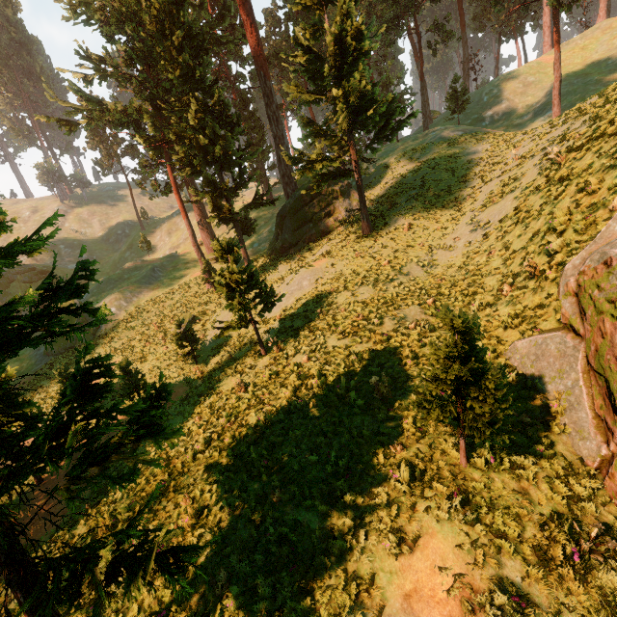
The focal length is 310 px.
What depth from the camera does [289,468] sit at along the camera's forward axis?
8406 mm

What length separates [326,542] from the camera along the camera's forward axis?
21.6ft

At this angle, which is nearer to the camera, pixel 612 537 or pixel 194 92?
pixel 612 537

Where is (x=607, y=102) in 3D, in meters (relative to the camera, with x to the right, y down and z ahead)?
(13.29, -9.14, 13.70)

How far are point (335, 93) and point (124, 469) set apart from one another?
74.9 ft

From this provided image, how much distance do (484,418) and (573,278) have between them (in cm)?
491

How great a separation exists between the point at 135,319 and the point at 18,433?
30054mm

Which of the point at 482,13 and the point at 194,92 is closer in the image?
the point at 194,92

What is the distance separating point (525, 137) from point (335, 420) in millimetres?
27457

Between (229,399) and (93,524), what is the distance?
614cm

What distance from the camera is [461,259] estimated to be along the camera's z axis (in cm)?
1623

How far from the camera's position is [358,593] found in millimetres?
5789

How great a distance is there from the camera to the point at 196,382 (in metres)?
20.2

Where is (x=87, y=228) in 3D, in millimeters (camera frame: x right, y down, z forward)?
(-48948, -17809, 68250)

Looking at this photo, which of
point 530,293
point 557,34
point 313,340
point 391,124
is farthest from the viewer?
point 557,34

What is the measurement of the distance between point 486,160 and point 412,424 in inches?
1022

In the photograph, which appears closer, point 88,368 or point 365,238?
point 88,368

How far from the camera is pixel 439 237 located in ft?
63.0

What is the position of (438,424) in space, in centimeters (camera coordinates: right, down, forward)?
(323, 290, 769)

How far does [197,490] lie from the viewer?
372 inches

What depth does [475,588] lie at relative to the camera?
17.2 feet

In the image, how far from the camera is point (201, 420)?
547 inches

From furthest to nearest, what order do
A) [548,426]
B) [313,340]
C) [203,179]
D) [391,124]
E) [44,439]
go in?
[203,179] → [391,124] → [313,340] → [548,426] → [44,439]
